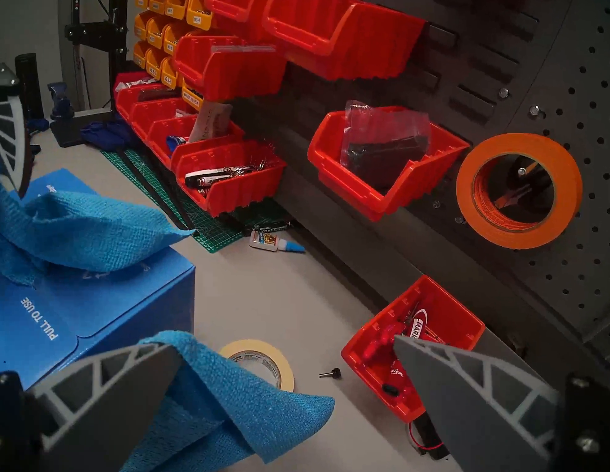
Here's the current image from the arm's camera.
<question>What is the depth value of the spot at (329, 191)? Measure in mm.</question>
<answer>502 millimeters.</answer>
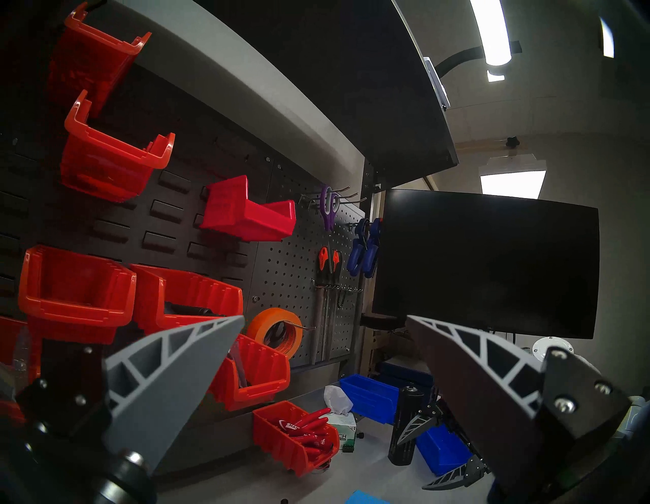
<question>What is the depth value of the spot at (326, 168)? Measure in mm.</question>
<answer>884 millimeters.</answer>
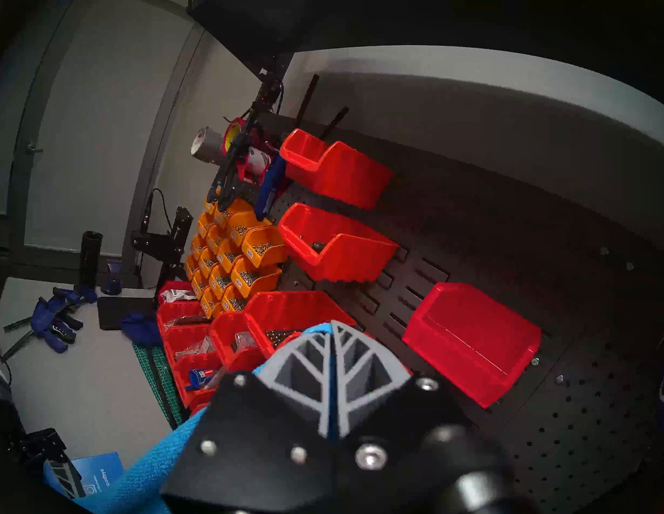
<question>What is the depth value of the spot at (461, 280)? Measure in mm.</question>
<answer>351 millimeters.</answer>
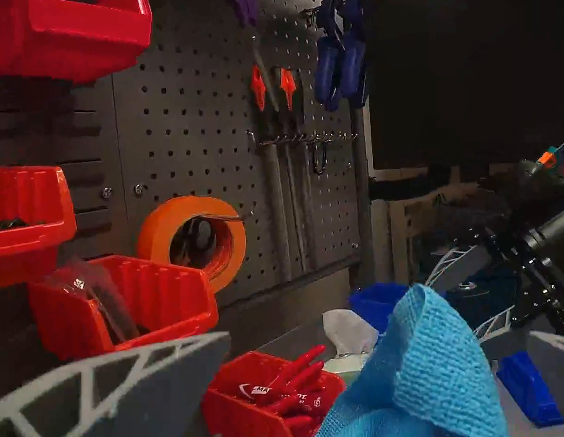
<question>What is the depth value of the spot at (330, 261)? Measure in mm.</question>
<answer>792 millimeters.</answer>
